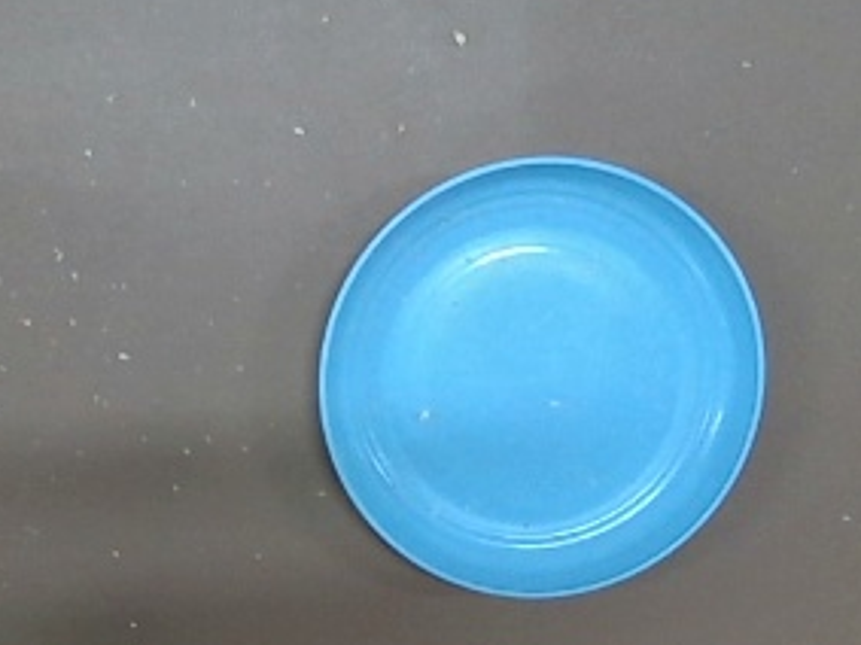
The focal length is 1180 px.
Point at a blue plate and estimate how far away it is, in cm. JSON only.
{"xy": [546, 339], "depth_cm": 53.7}
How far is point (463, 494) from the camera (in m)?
0.546
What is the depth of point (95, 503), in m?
0.553
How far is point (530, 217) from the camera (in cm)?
52.4
